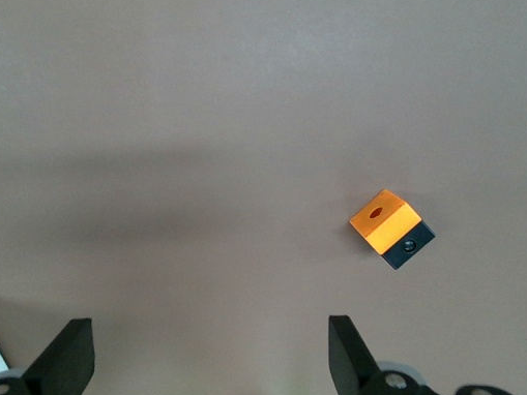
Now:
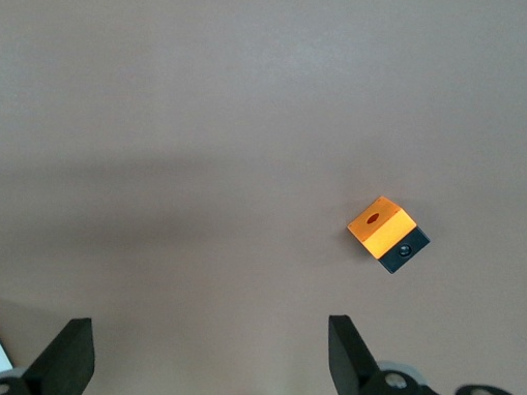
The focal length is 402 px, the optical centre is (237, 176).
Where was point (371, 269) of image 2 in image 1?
[374, 265]
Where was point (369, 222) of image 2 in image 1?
[372, 217]
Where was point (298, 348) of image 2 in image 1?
[300, 346]
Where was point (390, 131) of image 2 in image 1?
[394, 122]
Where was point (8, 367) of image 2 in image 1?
[4, 367]
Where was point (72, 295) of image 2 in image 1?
[68, 293]
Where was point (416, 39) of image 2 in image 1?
[421, 26]
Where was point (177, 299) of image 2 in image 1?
[175, 296]
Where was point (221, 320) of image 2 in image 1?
[220, 317]
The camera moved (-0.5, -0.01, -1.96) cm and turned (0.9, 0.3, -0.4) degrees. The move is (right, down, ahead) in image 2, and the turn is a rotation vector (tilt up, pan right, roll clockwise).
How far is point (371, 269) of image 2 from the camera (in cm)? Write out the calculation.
In image 1: (374, 265)
Lens distortion: small
Without the rotation = (374, 265) rotated by (-0.9, -0.3, 0.4) degrees = (371, 272)
Disparity in y = 272 - 269 = 3 px, too small to triangulate
Depth ≈ 62.6 cm
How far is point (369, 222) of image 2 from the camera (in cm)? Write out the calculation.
In image 1: (372, 217)
Lens distortion: small
Without the rotation = (372, 217) rotated by (-0.9, -0.3, 0.4) degrees = (370, 224)
Disparity in y = 224 - 222 = 2 px, too small to triangulate
Depth ≈ 57.4 cm
